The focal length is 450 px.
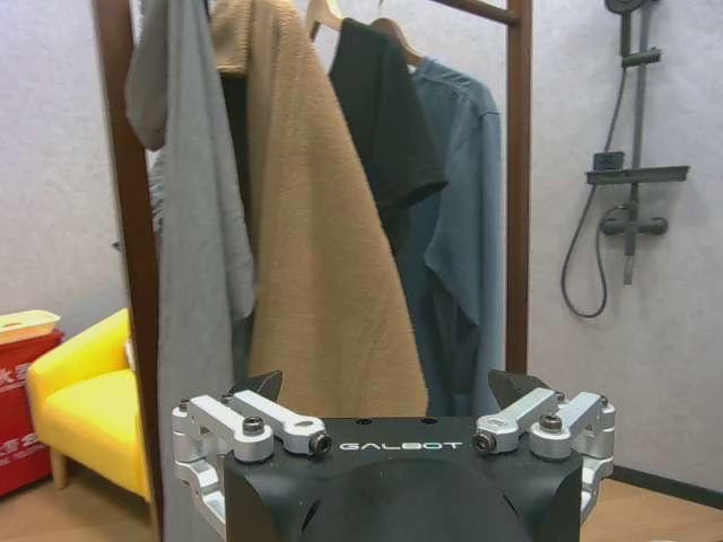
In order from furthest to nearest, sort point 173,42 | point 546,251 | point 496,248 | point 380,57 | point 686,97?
point 546,251
point 686,97
point 496,248
point 380,57
point 173,42

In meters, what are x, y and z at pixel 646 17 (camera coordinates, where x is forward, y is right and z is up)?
(1.359, 0.875, 0.801)

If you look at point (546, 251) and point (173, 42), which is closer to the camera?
point (173, 42)

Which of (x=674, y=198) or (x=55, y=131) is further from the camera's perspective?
(x=55, y=131)

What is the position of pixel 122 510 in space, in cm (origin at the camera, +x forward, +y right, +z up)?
(152.4, -83.3, -81.2)

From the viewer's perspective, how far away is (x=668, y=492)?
5.020 ft

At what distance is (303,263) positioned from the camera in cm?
40.5

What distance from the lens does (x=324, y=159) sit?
399 millimetres

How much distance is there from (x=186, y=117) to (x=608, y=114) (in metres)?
1.54

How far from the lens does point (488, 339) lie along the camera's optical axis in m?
0.61

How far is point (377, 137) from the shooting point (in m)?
0.50

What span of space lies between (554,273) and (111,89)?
1548 mm

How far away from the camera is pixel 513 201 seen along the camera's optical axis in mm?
927

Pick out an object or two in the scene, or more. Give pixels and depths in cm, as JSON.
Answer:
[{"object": "garment", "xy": [464, 232], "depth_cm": 60.5}, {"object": "rack post", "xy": [517, 192], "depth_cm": 92.7}]

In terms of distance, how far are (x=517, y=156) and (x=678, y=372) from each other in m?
1.09

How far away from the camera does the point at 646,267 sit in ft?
4.88

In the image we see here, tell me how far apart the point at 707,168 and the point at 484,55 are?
33.56 inches

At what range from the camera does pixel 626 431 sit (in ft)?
5.23
